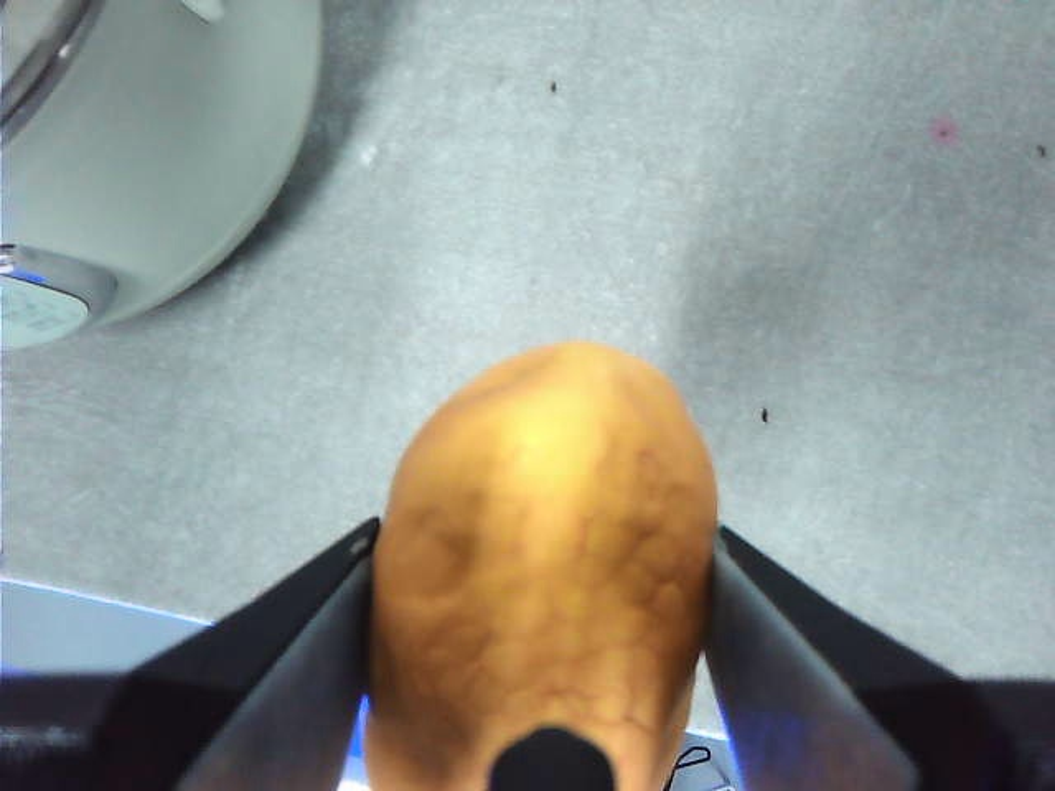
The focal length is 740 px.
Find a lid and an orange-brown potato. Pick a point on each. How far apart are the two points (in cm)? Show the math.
Lid: pixel (42, 28), depth ≈ 19.7 cm
Orange-brown potato: pixel (544, 547), depth ≈ 9.2 cm
Gap across the image ≈ 17.7 cm
Depth gap = 19.7 - 9.2 = 10.5 cm
Total distance = √(gap across the image² + depth gap²) = √(17.7² + 10.5²) = 20.6 cm
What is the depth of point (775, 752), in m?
0.096
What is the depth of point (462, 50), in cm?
33.0
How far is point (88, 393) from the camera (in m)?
0.346
